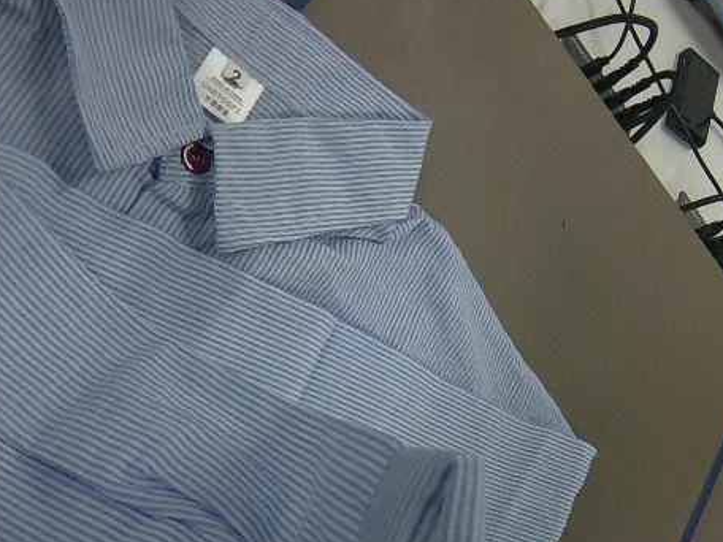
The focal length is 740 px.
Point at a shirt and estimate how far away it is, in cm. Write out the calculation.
Location: (286, 274)
Endpoints: (66, 476), (389, 92)
Span in pixels = √((389 − 66)² + (476 − 92)²) = 502 px
Actual span ≈ 21.6 cm
Distance from the camera = focal length × actual span / span in pixels = 740 × 21.6 / 502 = 31.8 cm
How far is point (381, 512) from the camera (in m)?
0.189
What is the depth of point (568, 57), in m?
0.418
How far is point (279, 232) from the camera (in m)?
0.309
